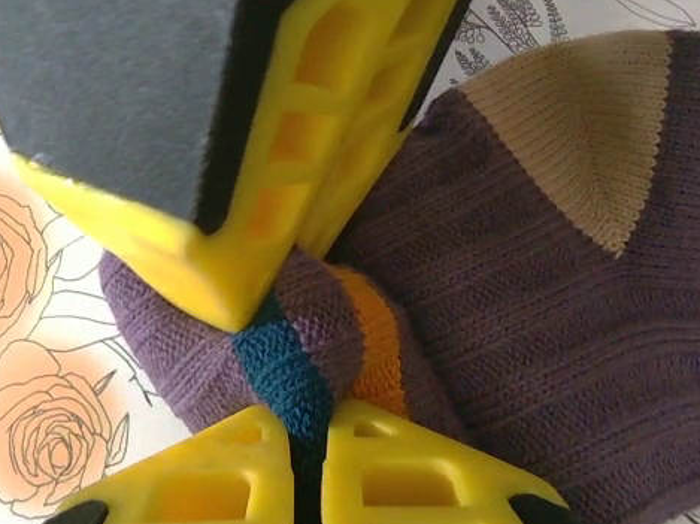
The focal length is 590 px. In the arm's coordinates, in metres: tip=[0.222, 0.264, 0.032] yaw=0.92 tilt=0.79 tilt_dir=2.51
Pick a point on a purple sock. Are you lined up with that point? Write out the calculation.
Purple sock: at (593, 257)
Going straight down, the gripper lands at: (306, 432)
Offset right in the picture: about 0.051 m
Offset up in the picture: about 0.029 m
Picture right, in the arm's axes = (cos(yaw), sin(yaw)) = (cos(0.92), sin(0.92)) = (0.606, 0.796)
Picture up, in the arm's axes = (-sin(yaw), cos(yaw)) = (-0.796, 0.606)
Move = offset right * picture right + offset up * picture up = 0.051 * (0.606, 0.796) + 0.029 * (-0.796, 0.606) = (0.008, 0.058) m
Goal = tip + move = (0.222, 0.264) + (0.008, 0.058) = (0.230, 0.322) m
Distance to move = sqrt(0.008^2 + 0.058^2) = 0.059 m
Lined up (within 0.02 m)? 0.059 >= 0.02, so no
